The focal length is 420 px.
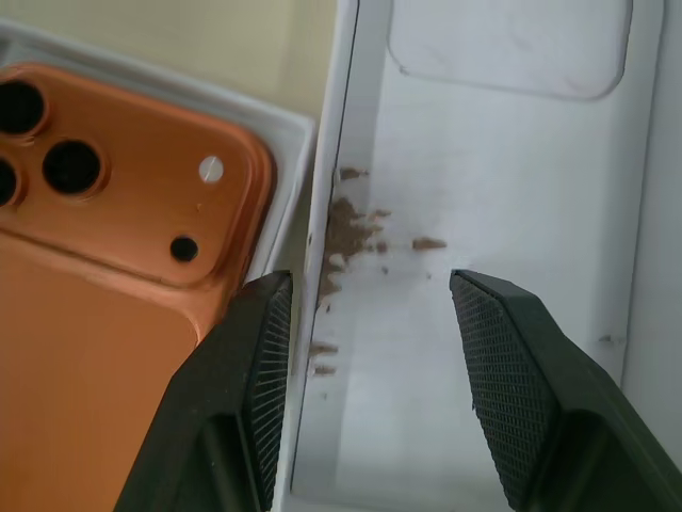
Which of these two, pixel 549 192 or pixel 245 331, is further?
pixel 549 192

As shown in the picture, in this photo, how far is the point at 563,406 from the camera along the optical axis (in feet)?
0.19

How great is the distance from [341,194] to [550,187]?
2.39 inches

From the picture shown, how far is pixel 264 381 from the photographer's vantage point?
0.07m

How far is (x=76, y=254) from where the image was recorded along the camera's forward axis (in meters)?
0.11

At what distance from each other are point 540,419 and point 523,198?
76 millimetres

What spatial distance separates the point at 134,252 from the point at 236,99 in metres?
0.05

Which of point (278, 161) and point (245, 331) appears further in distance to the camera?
point (278, 161)

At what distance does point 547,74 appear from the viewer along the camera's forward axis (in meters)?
0.12

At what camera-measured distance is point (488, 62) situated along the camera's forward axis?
123 millimetres

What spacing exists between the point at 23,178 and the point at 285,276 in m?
0.07

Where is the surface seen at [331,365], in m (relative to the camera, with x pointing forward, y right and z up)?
(0.121, -0.001, -0.031)

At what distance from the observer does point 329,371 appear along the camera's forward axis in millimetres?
121

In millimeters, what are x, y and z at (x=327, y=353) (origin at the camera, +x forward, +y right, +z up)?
(121, -2, -28)

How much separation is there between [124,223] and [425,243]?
0.08m

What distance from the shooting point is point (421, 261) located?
121 millimetres

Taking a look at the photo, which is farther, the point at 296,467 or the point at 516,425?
the point at 296,467

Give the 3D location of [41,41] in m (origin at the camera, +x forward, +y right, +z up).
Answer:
(0.118, -0.084, 0.061)

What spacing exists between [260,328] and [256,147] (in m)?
0.06

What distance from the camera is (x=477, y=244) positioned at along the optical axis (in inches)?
4.75

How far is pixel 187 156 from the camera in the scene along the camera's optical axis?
4.18 inches
